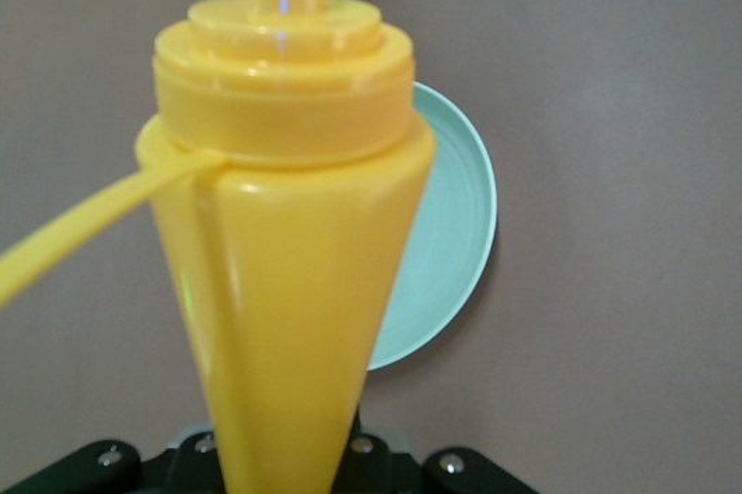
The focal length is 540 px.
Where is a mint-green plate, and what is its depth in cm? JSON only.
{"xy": [454, 237], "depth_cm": 32.3}
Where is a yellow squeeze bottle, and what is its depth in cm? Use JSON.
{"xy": [288, 237], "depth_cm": 7.8}
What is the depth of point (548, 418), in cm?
28.1
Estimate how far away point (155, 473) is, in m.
0.113
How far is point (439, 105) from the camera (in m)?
0.338
